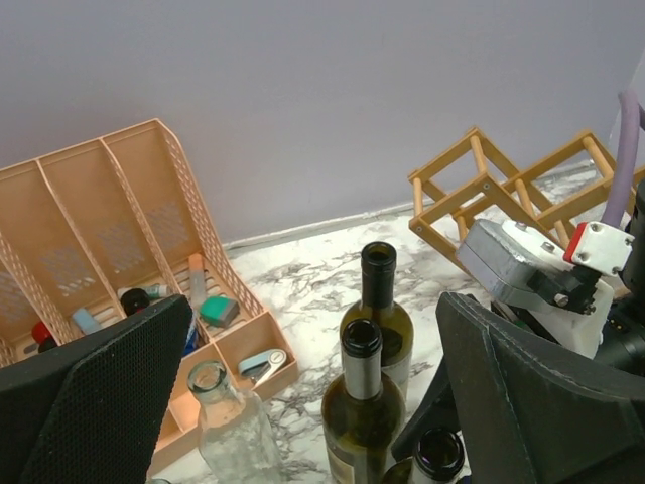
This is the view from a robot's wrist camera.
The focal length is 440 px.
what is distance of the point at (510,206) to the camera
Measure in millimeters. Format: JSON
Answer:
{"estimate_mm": 540}
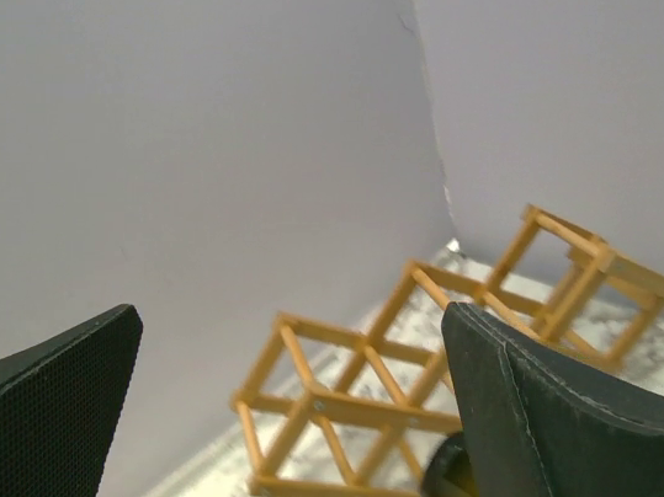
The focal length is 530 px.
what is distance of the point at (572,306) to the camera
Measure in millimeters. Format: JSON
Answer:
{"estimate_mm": 518}
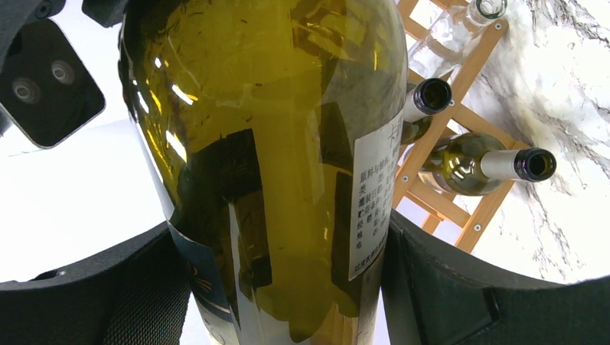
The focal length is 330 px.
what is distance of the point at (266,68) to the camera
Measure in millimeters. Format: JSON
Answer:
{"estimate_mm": 62}
